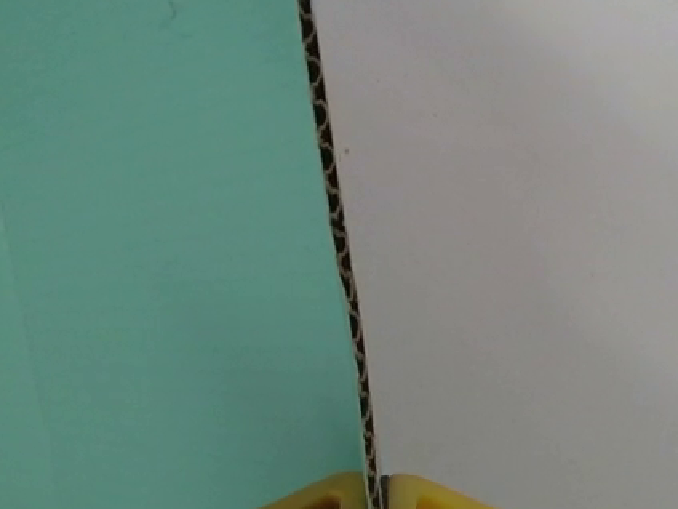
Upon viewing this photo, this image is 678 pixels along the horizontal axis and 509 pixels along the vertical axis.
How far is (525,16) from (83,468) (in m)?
0.252

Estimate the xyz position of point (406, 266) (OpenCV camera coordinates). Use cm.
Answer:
(2.5, 0.5, 23.1)

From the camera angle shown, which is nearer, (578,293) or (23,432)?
(23,432)

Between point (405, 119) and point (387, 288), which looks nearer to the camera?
point (387, 288)

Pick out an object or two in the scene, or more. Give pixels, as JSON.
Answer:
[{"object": "paper box", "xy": [107, 245]}]

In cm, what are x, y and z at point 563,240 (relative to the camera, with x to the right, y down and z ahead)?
(8.9, -0.5, 24.1)

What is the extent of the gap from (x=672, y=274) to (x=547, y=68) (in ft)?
0.342

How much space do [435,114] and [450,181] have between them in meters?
0.031

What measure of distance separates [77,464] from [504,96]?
0.688 ft

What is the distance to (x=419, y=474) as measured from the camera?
20.4 cm

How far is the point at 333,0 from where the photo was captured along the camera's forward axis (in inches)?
10.74

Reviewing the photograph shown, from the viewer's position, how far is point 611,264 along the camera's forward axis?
0.240 metres

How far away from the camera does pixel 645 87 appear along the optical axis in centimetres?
27.5

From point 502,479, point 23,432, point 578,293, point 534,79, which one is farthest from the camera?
point 534,79

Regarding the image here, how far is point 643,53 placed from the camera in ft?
0.925

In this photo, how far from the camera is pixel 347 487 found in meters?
0.085

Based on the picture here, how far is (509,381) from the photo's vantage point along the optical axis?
0.218 m

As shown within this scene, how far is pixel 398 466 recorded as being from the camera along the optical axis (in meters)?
0.204
